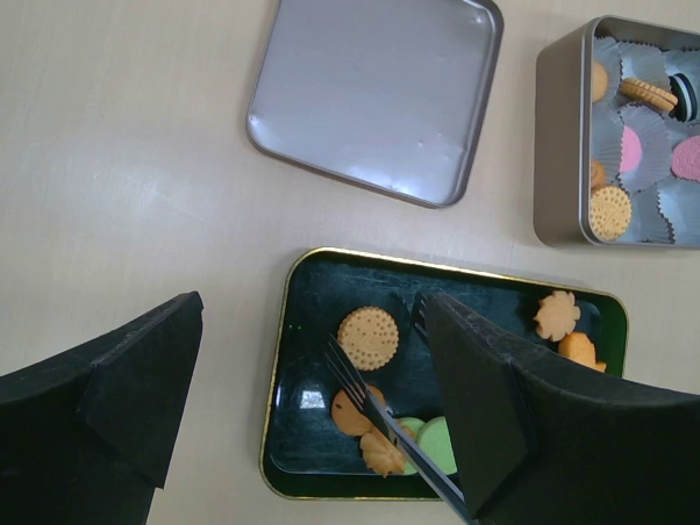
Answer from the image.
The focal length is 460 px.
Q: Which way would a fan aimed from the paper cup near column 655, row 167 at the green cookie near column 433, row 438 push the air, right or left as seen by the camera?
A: left
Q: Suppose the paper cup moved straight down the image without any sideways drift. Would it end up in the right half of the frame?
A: yes
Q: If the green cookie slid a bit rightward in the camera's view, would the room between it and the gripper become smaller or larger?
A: larger
